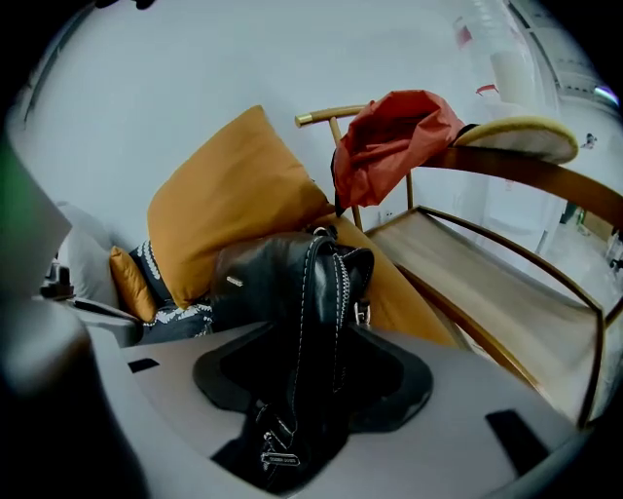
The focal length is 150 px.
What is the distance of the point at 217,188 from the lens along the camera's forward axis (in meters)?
0.26

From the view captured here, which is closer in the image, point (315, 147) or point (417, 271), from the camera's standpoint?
point (417, 271)

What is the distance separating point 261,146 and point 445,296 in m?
0.45

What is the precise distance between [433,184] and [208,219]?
0.81m

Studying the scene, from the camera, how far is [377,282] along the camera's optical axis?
0.483 ft

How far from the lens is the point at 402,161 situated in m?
0.12

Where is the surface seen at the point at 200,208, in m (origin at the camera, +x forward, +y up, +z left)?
(0.265, 0.092, 0.243)

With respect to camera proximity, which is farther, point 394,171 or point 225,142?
point 225,142

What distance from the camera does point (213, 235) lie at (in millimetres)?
262

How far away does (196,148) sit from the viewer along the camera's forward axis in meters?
0.33

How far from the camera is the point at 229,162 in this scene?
0.26m

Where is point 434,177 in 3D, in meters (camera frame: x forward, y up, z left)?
(0.489, 0.315, -0.525)

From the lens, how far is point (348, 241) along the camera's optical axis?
233 mm

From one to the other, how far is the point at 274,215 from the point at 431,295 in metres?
0.31

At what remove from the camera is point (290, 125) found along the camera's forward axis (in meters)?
0.35

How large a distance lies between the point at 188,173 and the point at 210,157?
78mm

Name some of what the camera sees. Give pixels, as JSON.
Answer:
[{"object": "backpack", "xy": [259, 279]}]

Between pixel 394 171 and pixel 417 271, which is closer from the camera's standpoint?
pixel 394 171
